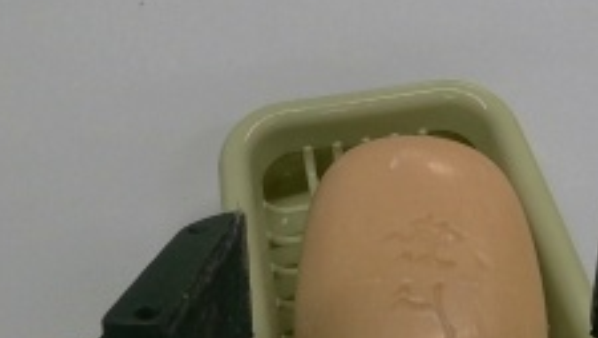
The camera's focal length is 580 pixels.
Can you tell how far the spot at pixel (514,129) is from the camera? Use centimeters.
Estimated at 16.0 cm.
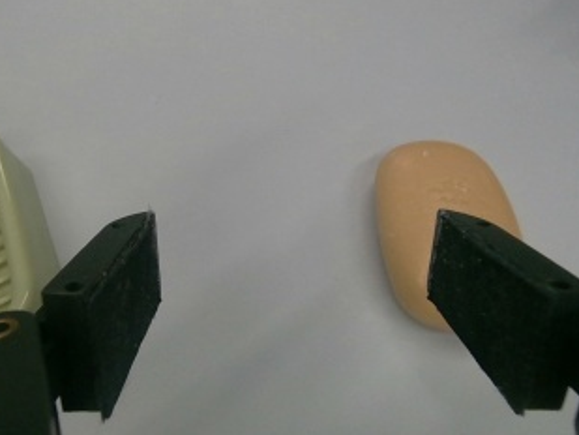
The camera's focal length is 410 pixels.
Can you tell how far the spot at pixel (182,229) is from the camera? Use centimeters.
Estimated at 19.4 cm.
